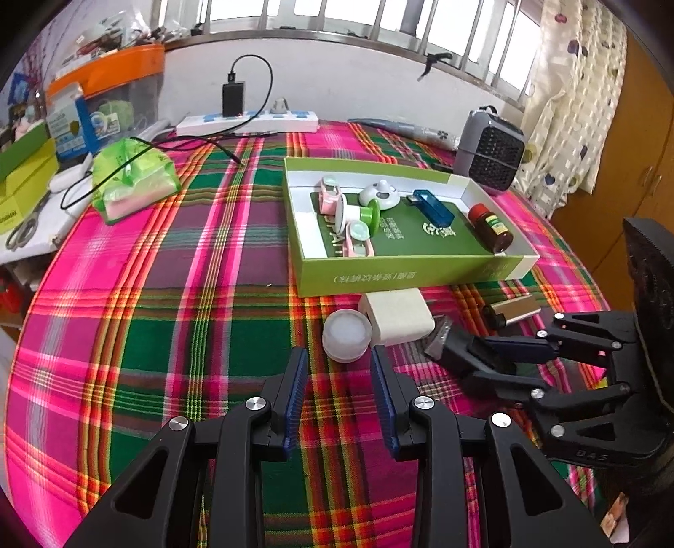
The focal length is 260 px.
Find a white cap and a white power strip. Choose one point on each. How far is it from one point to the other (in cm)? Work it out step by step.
White cap: pixel (347, 330), depth ≈ 14.0 cm
White power strip: pixel (298, 120), depth ≈ 37.3 cm
Offset across the image ≈ 31.3 cm
Depth offset = 37.3 - 14.0 = 23.3 cm
Total distance = √(offset across the image² + depth offset²) = √(31.3² + 23.3²) = 39.0 cm
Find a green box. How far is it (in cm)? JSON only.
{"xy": [321, 272], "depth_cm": 15.3}
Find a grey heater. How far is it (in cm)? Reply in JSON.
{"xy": [490, 153], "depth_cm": 29.9}
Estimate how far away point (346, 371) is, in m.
0.14
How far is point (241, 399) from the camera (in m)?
0.12
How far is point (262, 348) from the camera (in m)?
0.14
